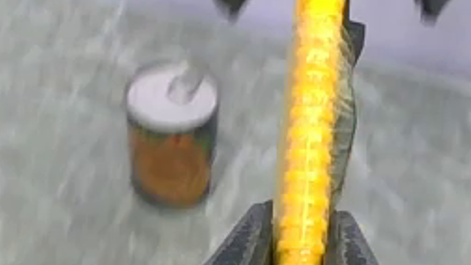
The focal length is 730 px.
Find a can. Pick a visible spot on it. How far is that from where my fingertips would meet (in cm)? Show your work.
Where the fingertips would meet: pixel (304, 226), depth ≈ 14.9 cm
Can: pixel (172, 97), depth ≈ 57.6 cm
Forward = object depth - fingertip depth = 57.6 - 14.9 = 42.7 cm
Right of the fingertips ≈ -12.1 cm
Down from the fingertips ≈ -5.0 cm
Straight-line distance = sqrt(forward^2 + right^2 + down^2) = sqrt(42.7^2 + (-12.1)^2 + (-5.0)^2) = 44.7 cm
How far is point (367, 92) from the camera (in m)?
0.775
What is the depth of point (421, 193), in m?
0.691
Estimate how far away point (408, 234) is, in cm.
65.5
